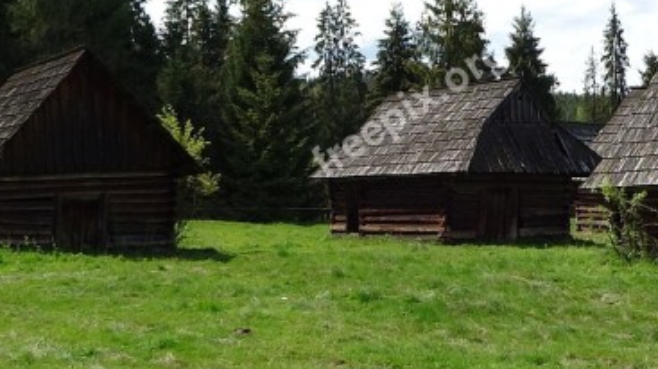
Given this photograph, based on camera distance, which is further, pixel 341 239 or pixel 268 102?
pixel 268 102

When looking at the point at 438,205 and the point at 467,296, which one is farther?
the point at 438,205

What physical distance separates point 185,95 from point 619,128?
31.0 m

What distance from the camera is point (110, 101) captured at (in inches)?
1006

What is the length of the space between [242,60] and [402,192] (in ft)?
63.6

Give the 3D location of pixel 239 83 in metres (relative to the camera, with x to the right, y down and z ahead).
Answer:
(-4.36, -5.04, 48.46)

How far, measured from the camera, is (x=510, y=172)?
29.2m

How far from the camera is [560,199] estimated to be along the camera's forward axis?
3099 centimetres

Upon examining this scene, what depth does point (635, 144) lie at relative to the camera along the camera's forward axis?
73.9ft

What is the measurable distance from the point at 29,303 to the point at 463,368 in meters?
8.09

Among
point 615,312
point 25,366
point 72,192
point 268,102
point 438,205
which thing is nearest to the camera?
point 25,366

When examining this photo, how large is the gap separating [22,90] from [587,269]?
16327 mm

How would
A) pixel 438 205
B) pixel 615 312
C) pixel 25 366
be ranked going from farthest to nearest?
1. pixel 438 205
2. pixel 615 312
3. pixel 25 366

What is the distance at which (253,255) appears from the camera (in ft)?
78.4

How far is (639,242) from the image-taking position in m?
21.5

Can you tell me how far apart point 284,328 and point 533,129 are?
19195 millimetres

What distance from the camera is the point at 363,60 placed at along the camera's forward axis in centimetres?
7548

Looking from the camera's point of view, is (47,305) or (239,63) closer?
(47,305)

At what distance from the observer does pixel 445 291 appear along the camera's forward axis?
17.1m

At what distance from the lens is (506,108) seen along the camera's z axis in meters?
30.8

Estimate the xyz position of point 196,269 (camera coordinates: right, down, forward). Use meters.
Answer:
(-2.74, 1.79, 20.68)

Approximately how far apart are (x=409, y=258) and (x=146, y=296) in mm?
7921

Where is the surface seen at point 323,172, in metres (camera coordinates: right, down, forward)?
(-0.15, -0.41, 33.93)
